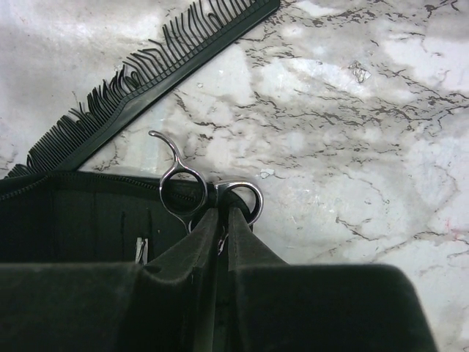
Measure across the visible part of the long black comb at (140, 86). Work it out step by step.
Physical size ≈ 2.3 cm
Edges: (123, 64), (154, 102)
Size in pixels = √((154 - 123)² + (102 - 64)²) = 49 px
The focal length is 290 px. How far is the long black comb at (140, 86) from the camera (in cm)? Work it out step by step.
Depth = focal length · physical size / size in pixels = 290 · 2.3 / 49 = 13.6 cm
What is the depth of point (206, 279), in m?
0.082
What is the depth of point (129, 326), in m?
0.035
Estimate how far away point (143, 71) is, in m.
0.138
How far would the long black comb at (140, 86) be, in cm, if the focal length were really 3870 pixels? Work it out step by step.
Depth = focal length · physical size / size in pixels = 3870 · 2.3 / 49 = 181.7 cm
